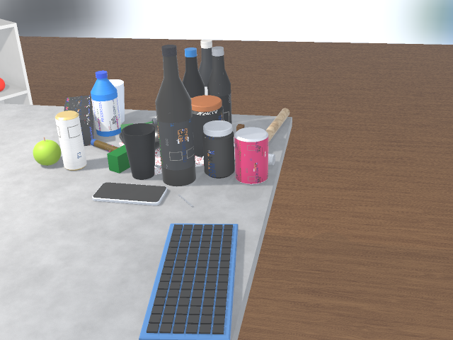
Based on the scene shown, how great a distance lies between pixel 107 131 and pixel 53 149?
0.197m

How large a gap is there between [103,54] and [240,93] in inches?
73.97

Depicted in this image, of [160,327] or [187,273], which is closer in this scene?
[160,327]

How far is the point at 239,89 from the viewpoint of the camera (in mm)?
4357

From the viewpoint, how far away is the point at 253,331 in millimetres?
1954

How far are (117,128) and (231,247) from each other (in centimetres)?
63.8

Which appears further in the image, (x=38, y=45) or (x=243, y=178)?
(x=38, y=45)

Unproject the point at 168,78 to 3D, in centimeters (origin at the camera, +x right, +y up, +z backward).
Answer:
(-11.9, 18.7, -111.0)

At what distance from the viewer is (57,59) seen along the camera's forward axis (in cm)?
535.1

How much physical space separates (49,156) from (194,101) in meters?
0.366

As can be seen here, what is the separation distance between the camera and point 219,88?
1.363m

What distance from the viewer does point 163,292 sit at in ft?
2.805

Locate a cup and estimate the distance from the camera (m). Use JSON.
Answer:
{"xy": [140, 149], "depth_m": 1.188}

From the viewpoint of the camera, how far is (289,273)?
2248mm

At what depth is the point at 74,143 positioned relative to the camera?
125.1 centimetres

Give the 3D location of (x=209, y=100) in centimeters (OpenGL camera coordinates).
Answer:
(-4.1, 16.6, -129.7)

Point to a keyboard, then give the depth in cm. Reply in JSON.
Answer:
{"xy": [193, 285], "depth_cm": 87.3}

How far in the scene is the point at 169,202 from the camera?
1.136 metres

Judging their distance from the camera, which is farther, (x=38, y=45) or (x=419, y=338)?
(x=38, y=45)
